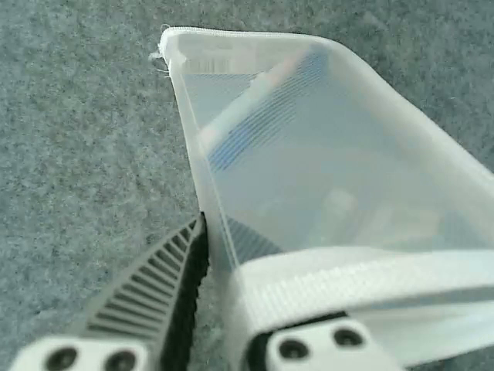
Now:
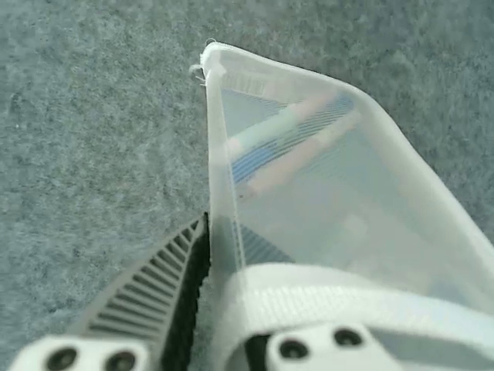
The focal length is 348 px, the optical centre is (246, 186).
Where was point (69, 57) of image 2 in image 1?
[24, 54]
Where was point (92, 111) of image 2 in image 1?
[53, 107]
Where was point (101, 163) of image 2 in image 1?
[69, 159]
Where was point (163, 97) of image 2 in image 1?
[124, 86]
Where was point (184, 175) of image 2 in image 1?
[156, 163]
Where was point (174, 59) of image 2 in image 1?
[132, 46]
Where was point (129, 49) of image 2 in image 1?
[84, 40]
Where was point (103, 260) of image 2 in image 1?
[84, 257]
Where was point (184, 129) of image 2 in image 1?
[150, 116]
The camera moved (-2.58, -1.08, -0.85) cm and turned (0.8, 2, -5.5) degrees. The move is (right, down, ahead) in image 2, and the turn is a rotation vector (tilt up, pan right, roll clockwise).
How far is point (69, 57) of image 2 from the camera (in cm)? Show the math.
In image 1: (24, 54)
Lens distortion: small
With the camera's turn undone = (24, 54) rotated by (-0.8, -2, 5.5) degrees = (22, 35)
Disparity in x = 22 - 69 = -47 px
Pixels from centre = 22 - 246 = -224 px
Depth = (focal length · move right - pixels from centre · move ahead) / disparity = (348 · (-2.58) - (-224) · (-0.85)) / (-47) = (-897.84 - 190.4) / (-47) = -1088.24 / (-47) = 23.2 cm
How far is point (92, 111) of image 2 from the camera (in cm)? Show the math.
In image 1: (53, 107)
Lens distortion: small
With the camera's turn undone = (53, 107) rotated by (-0.8, -2, 5.5) degrees = (46, 92)
Disparity in x = 46 - 92 = -46 px
Pixels from centre = 46 - 246 = -200 px
Depth = (focal length · move right - pixels from centre · move ahead) / disparity = (348 · (-2.58) - (-200) · (-0.85)) / (-46) = (-897.84 - 170) / (-46) = -1067.84 / (-46) = 23.2 cm
